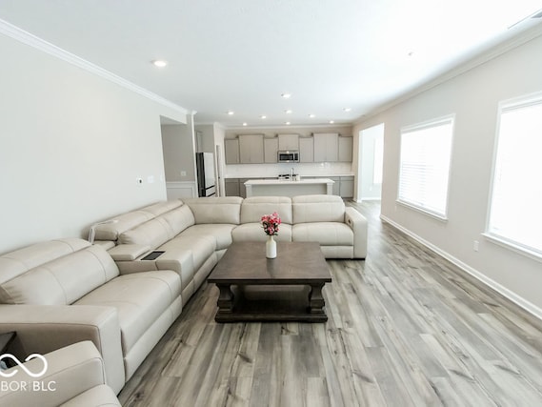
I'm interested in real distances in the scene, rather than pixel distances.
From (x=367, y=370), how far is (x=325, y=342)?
1.26ft

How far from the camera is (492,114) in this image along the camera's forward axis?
2.89 meters

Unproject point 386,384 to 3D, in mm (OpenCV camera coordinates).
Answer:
(759, 1191, 1767)

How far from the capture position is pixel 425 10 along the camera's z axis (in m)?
1.99

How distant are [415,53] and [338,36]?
1037 millimetres

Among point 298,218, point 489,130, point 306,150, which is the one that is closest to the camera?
point 489,130

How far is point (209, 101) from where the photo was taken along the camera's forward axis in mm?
5121

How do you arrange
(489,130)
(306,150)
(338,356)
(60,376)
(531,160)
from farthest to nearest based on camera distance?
(306,150)
(489,130)
(531,160)
(338,356)
(60,376)

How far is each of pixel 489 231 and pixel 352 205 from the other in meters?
5.16

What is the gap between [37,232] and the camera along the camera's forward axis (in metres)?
2.42

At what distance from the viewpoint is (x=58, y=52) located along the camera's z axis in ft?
8.58

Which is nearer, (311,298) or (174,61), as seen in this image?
(311,298)

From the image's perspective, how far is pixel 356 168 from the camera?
28.4 ft

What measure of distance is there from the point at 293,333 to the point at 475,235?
2514 millimetres

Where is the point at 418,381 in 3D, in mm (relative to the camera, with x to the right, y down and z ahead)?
(979, 1180, 1777)

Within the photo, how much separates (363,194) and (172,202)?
656 centimetres

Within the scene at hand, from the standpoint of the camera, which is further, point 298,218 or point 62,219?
point 298,218

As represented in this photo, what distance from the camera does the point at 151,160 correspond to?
14.7 ft

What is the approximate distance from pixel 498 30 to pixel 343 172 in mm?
7004

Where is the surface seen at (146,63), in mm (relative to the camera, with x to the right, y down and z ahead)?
(-1394, -1565, 3031)

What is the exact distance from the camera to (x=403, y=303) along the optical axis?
2.72 meters

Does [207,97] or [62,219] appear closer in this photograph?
[62,219]

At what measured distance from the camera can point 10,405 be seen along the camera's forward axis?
1039 millimetres
